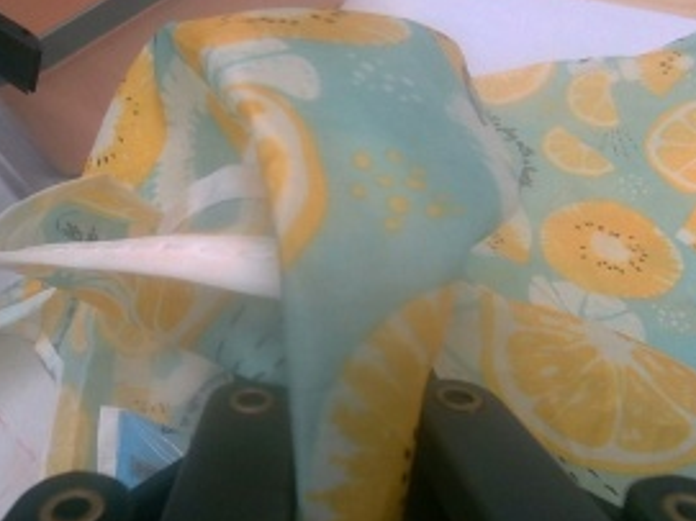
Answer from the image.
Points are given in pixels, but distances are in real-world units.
distance from the spot at pixel (435, 1) to the spot at pixel (26, 173):
296 mm.
range the spot at pixel (273, 473) to the spot at pixel (566, 39):
339 mm.
the spot at pixel (98, 98) z distance from camera:
304 mm.
more remote of the spot at pixel (240, 517) and the spot at pixel (671, 281):
The spot at pixel (671, 281).
the spot at pixel (566, 39) distance to camera:
337 mm.
farther one between the spot at pixel (26, 173) and the spot at pixel (273, 473):
The spot at pixel (26, 173).
depth at the spot at pixel (435, 1):
389 mm.
the spot at pixel (240, 517)–the spot at pixel (671, 281) distance:
213 mm.
